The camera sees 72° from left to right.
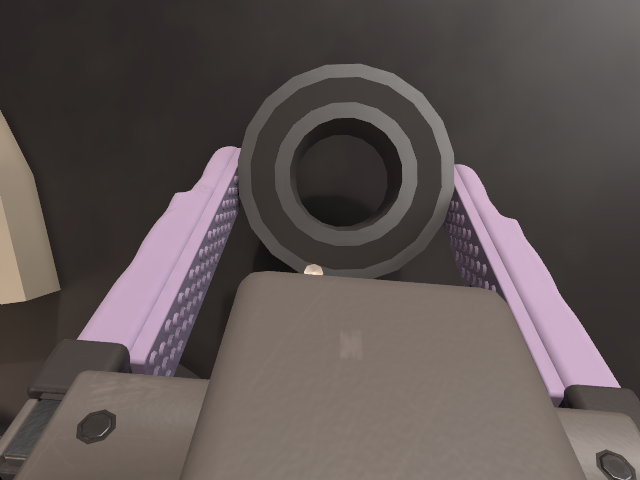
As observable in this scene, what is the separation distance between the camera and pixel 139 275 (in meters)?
0.098

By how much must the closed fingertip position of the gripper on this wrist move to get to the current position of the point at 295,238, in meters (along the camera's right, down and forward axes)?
(-0.017, 0.024, -0.020)

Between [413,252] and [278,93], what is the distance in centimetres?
6.9

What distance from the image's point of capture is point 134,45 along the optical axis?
204 mm

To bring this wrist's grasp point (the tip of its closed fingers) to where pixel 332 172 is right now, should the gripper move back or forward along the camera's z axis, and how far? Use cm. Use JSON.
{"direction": "forward", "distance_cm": 4.2}

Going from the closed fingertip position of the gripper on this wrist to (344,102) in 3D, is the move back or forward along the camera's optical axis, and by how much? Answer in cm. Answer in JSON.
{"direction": "back", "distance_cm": 2.3}

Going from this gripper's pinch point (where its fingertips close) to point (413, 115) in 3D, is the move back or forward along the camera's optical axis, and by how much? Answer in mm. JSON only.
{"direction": "back", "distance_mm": 23}

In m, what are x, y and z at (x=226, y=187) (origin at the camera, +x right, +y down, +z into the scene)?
(-0.029, -0.016, 0.136)

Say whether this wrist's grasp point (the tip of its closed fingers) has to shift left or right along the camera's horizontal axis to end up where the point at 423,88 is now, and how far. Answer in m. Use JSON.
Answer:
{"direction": "right", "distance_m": 0.039}

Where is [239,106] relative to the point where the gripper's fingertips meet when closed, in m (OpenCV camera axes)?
(-0.047, -0.038, 0.040)

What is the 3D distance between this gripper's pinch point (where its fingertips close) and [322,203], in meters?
0.044

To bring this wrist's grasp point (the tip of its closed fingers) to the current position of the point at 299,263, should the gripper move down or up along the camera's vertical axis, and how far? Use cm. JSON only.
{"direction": "down", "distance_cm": 3.2}

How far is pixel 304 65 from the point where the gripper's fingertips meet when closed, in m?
0.070

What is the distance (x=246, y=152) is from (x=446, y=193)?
0.221 feet

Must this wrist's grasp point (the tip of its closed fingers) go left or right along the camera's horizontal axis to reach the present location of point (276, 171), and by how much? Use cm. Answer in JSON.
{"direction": "left", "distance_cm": 2.3}

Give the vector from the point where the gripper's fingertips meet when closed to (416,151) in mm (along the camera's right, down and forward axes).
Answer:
(23, -5, -22)

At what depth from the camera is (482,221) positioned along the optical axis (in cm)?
12.8

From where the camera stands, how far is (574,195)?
20.9 centimetres

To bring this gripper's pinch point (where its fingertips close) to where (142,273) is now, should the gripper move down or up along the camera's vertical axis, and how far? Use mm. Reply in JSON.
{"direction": "down", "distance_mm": 32}

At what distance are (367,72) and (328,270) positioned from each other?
0.066 meters
